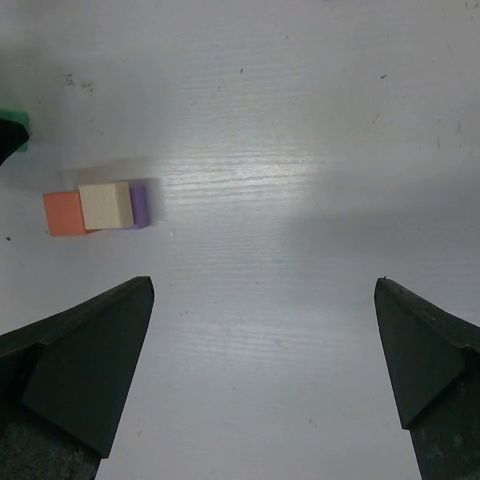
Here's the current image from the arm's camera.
Turn the picture a quarter turn clockwise: would the green block near column 15, row 115 be above or below the purple block near column 138, row 189?
Answer:
above
One statement says the orange block near column 64, row 214 is right of the image centre; another says it is left. Which should be rejected, the second or the first?
Answer:
the first
To reach the orange block near column 64, row 214 from the image centre, should the gripper move away from or towards the image's right edge?
Answer:
away from
A curtain drawn sideways across the camera's view hides the green block near column 15, row 115 sooner than the pale block near column 106, row 204. Was it drawn from the left or right?
Answer:
left
Seen from the wrist camera, if the arm fetches the purple block near column 138, row 189 and brings it back to the gripper's starting point, is the trip out a move to the left?
Answer:
yes
